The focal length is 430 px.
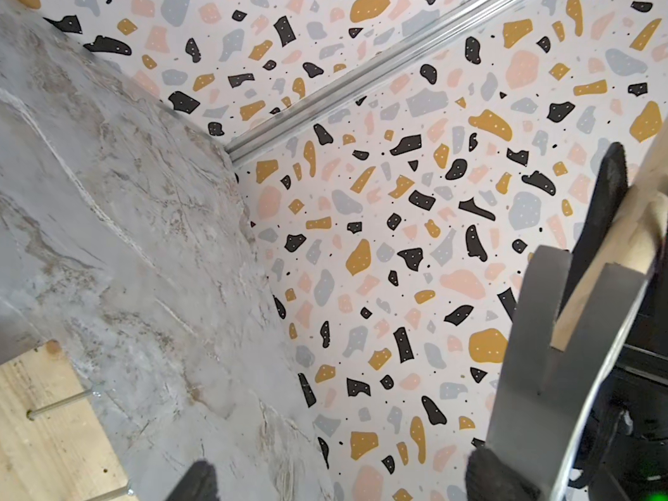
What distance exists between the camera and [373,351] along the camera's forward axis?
0.725 meters

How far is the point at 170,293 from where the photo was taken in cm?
44.7

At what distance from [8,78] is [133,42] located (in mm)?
218

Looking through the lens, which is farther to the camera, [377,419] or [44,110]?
[377,419]

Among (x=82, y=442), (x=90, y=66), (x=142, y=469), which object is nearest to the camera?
(x=82, y=442)

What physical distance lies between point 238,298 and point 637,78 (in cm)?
70.9

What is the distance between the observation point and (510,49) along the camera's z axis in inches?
29.02

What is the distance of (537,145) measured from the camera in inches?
27.94

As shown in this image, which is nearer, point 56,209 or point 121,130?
point 56,209

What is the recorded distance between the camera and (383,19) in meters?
0.685

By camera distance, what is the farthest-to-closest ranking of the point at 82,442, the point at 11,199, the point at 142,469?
the point at 142,469, the point at 11,199, the point at 82,442

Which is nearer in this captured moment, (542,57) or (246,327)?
(246,327)

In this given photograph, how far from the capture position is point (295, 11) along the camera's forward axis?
0.601m

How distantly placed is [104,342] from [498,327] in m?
0.567

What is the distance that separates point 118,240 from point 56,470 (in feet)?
0.709

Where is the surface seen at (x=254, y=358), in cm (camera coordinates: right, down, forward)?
(-10.5, 13.4, 56.6)

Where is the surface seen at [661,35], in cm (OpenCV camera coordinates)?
(53.1, -32.8, 69.5)

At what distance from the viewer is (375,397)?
28.17 inches

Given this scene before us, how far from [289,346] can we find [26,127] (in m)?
0.454

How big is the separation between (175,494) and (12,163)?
342 millimetres

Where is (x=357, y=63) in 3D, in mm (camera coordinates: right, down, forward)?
(41, -313, 757)

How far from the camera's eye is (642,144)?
0.680 m

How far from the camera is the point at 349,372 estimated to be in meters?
0.729
